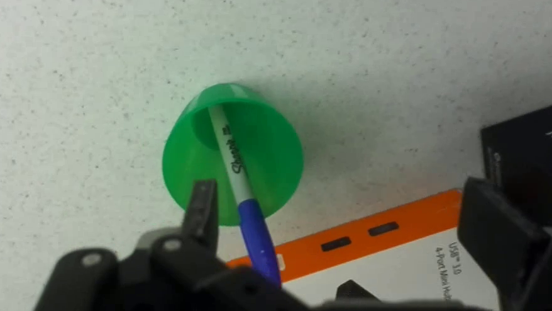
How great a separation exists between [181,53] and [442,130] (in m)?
0.202

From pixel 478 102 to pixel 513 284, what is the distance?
0.243 meters

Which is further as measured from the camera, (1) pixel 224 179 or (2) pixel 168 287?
(1) pixel 224 179

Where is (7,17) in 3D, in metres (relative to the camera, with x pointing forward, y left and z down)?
(0.275, 0.167, -0.086)

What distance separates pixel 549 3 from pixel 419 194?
163 millimetres

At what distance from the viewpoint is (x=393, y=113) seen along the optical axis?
13.54 inches

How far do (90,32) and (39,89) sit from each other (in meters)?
0.053

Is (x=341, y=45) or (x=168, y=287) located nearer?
(x=168, y=287)

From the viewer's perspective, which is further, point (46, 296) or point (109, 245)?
point (109, 245)

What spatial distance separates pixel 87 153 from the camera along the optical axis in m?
0.320

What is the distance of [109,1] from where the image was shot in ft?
0.921

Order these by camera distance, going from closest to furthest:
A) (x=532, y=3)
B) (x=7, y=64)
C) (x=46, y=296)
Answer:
(x=46, y=296)
(x=7, y=64)
(x=532, y=3)

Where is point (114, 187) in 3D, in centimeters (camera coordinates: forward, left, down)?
(33.4, 11.9, 2.4)

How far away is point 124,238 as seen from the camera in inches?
13.88

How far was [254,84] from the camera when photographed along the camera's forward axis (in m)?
0.318

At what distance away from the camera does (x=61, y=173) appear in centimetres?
32.3

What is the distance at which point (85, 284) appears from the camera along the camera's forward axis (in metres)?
0.098

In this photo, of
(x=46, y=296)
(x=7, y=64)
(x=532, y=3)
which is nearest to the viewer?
(x=46, y=296)

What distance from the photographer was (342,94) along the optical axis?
1.088 ft

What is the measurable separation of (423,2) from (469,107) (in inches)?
3.50

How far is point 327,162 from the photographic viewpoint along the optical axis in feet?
1.156

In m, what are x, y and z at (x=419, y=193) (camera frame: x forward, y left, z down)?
(0.376, -0.113, 0.030)

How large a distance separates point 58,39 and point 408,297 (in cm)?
30.8
